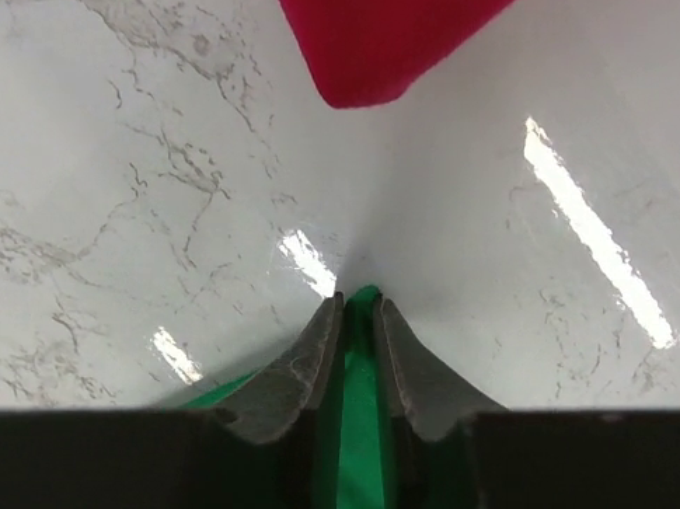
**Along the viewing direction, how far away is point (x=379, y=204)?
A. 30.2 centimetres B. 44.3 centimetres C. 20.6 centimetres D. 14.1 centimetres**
D.

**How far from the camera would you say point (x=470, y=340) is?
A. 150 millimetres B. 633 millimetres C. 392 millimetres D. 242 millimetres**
A.

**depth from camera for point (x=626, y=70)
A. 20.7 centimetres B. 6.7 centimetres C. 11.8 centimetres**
C.

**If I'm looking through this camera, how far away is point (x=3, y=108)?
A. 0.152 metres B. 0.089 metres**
A.

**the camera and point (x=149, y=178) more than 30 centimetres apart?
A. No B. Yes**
A.

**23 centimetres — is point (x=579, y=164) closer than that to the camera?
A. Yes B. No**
A.

